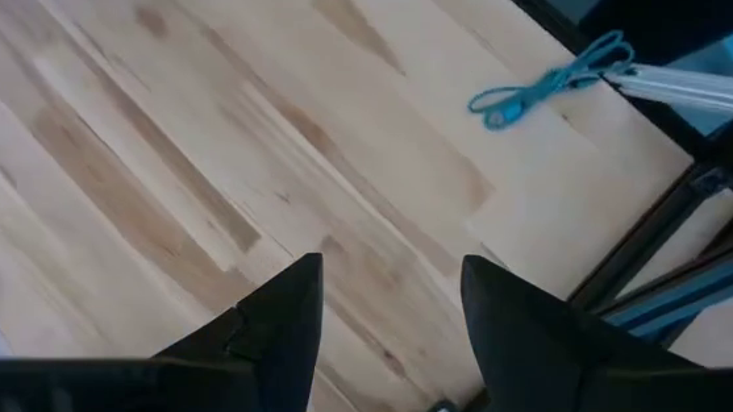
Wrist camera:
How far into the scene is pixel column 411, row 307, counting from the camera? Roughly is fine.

~37cm.

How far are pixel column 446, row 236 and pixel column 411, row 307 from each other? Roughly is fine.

~7cm.

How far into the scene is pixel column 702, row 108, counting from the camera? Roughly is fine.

~33cm.

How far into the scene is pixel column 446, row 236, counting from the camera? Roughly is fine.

~38cm.

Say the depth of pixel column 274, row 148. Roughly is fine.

~39cm.

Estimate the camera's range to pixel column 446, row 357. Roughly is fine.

~36cm.

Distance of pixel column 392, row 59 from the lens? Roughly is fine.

~40cm.

